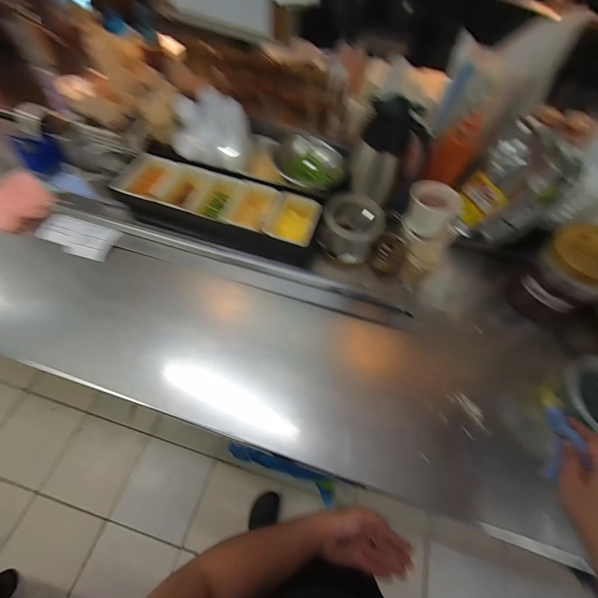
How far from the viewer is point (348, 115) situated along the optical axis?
2.090 ft

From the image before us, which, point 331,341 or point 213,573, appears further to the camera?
point 331,341

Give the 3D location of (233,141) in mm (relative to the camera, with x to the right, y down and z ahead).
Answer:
(-148, -356, 635)

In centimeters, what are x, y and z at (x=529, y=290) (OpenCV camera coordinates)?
(48.6, -1.8, 59.2)

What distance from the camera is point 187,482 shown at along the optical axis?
1.108 metres

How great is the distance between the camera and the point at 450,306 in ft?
2.745

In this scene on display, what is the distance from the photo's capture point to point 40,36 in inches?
37.73

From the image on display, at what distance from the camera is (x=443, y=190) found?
59.5 centimetres

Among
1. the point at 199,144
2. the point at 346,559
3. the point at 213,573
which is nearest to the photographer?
the point at 213,573

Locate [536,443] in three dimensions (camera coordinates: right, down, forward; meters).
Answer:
(0.424, 0.257, 0.500)

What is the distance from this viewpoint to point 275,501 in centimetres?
107.1

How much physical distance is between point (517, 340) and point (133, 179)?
3.237 ft

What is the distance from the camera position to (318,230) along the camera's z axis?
2.218ft

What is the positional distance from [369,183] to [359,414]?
881 mm

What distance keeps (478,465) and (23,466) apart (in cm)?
157.0

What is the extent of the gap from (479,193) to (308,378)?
891mm

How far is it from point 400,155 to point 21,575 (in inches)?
68.83

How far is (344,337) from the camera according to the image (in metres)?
1.113

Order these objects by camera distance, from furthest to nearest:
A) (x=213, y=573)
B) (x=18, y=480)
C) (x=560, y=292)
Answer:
(x=18, y=480) > (x=560, y=292) > (x=213, y=573)

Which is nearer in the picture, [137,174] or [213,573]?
[213,573]

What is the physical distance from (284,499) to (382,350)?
69.0 centimetres

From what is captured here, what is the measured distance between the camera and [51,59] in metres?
1.003

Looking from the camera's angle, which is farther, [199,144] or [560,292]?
[199,144]
